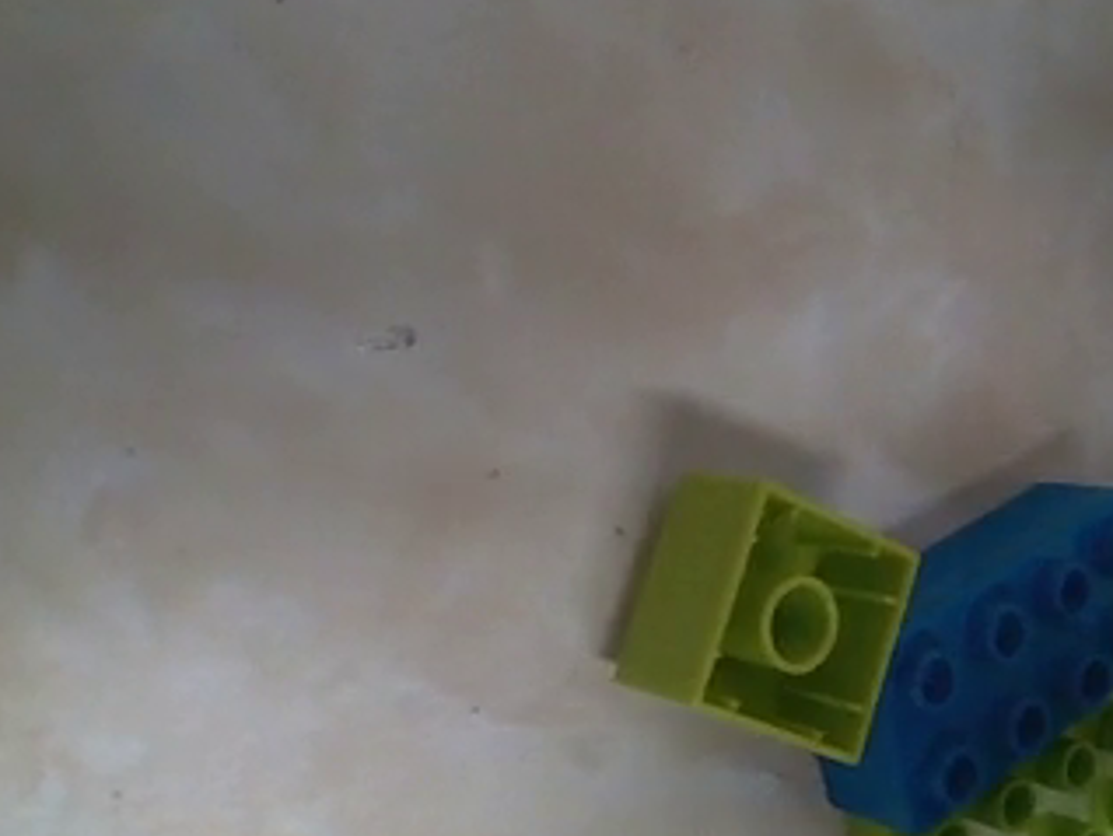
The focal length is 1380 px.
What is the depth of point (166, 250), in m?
0.16
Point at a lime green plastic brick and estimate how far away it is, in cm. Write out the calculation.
Location: (768, 613)
Opposite edges: (649, 566), (889, 653)
Size in pixels = √((889 − 649)² + (653 − 566)²) = 255 px
Real size ≈ 3.6 cm
Depth = focal length × real size / size in pixels = 1380 × 3.6 / 255 = 19.5 cm
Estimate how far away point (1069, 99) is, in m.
0.24
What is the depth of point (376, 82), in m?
0.17
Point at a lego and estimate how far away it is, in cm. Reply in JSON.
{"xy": [1030, 620], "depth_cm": 21.5}
